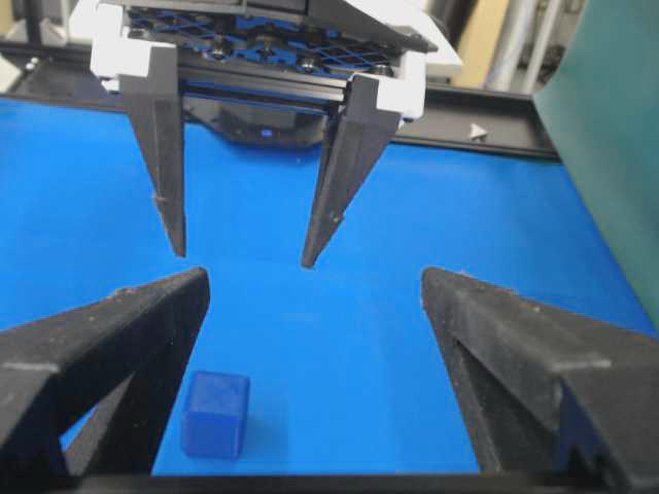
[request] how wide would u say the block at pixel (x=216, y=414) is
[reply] around 36 mm
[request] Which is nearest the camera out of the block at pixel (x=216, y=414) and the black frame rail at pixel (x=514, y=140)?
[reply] the block
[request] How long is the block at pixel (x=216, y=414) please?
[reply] around 55 mm
